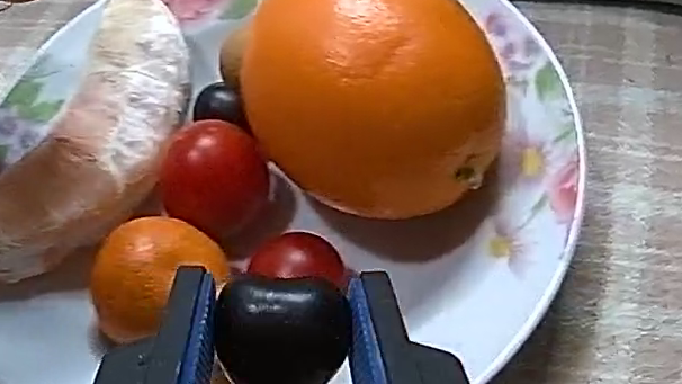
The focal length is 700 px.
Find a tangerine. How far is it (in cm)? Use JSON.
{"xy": [138, 260], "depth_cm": 16.6}
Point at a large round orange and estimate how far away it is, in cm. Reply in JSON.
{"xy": [369, 78], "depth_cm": 15.4}
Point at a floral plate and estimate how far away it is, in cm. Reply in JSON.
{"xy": [476, 270], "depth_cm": 16.0}
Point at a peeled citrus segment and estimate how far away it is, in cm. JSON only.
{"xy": [63, 194], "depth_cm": 18.4}
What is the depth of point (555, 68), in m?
0.179
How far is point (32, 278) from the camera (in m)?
0.181
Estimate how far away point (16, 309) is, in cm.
17.4
